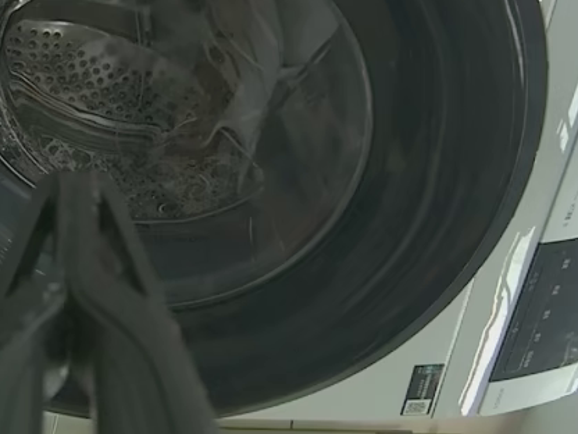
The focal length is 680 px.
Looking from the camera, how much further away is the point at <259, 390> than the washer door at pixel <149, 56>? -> 9.5cm.
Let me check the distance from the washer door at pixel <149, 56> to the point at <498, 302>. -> 34.5cm.
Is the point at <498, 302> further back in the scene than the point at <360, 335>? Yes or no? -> Yes.
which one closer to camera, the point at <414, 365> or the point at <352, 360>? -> The point at <352, 360>.
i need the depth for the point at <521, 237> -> 57.3cm.
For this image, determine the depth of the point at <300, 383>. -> 54.6cm.
